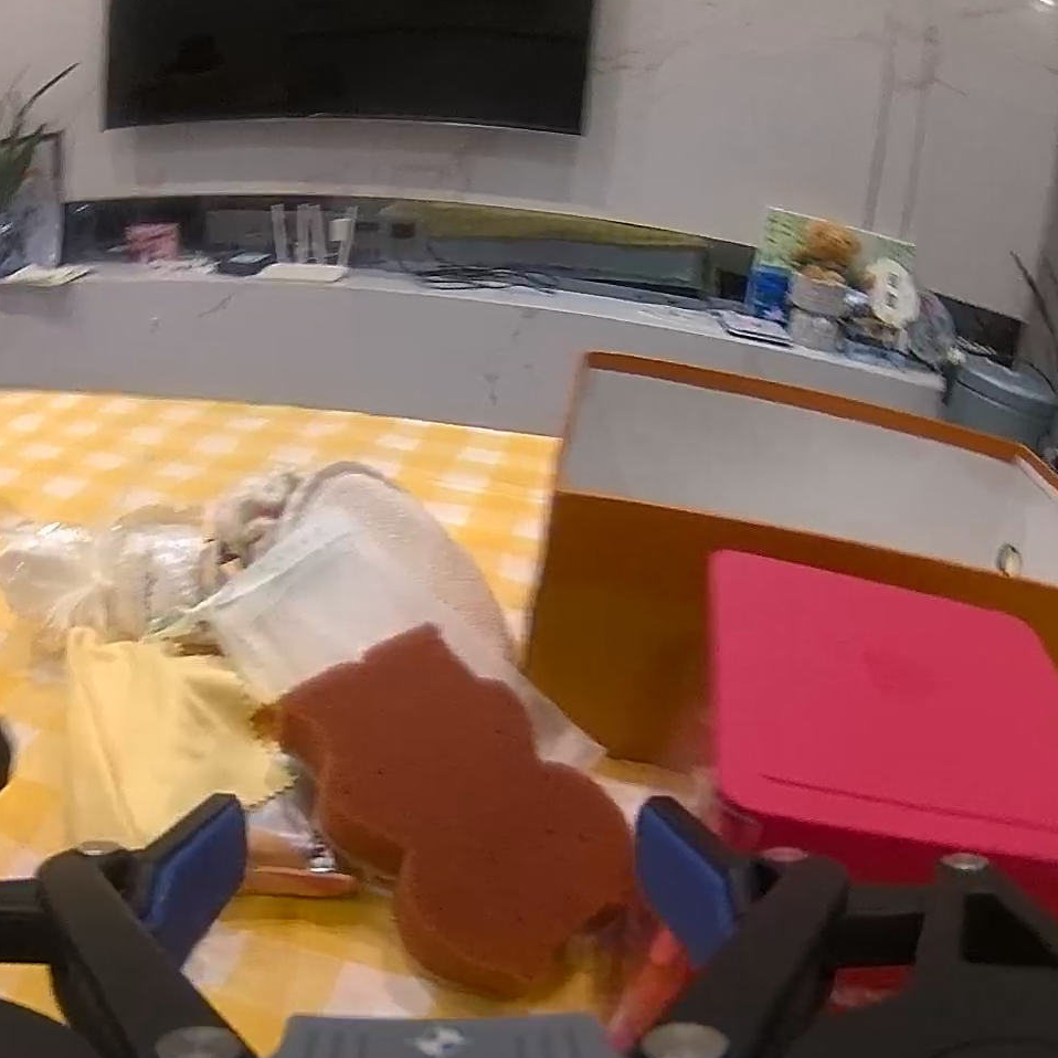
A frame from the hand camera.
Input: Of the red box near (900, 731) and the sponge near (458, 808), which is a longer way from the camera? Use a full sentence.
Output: For the red box near (900, 731) versus the sponge near (458, 808), the deeper object is the sponge.
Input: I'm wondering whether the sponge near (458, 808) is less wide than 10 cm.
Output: Yes.
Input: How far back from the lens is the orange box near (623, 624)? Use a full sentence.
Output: In camera coordinates, the orange box near (623, 624) has a depth of 29.6 cm.
